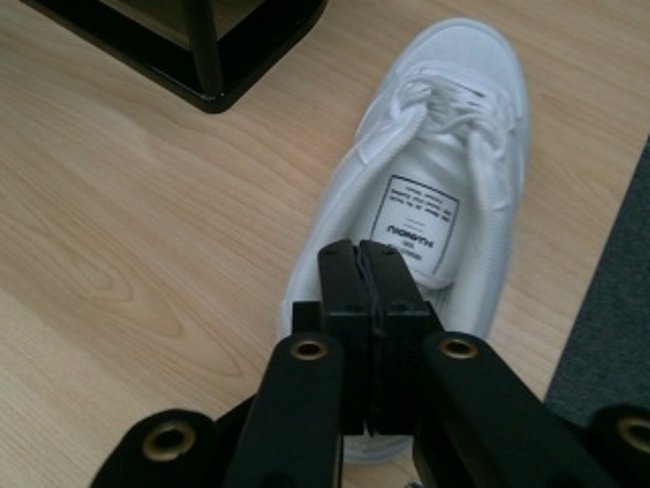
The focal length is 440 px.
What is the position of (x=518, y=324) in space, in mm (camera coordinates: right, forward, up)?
(112, 255, -46)

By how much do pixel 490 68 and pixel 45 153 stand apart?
0.273m

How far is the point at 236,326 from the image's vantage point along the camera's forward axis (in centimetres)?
24.2

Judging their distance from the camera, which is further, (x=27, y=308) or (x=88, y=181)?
(x=88, y=181)

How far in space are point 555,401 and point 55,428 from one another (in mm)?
986

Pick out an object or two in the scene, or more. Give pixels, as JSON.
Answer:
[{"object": "smooth white shoe", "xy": [458, 165]}]

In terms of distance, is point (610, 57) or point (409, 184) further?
point (610, 57)

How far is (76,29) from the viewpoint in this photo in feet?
1.059

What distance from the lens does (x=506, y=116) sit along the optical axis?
0.702 feet

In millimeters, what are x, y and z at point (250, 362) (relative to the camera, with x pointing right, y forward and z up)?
(-39, 234, -63)

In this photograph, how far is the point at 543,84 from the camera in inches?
13.20

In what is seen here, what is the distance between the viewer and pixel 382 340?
7.8 centimetres

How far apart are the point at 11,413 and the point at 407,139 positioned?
23.0 centimetres

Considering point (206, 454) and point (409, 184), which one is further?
point (409, 184)

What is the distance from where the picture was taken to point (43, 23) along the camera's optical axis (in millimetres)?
331

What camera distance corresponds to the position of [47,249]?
0.833 ft

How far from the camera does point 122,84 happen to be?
310mm

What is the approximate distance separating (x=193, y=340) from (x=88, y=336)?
5.6 centimetres
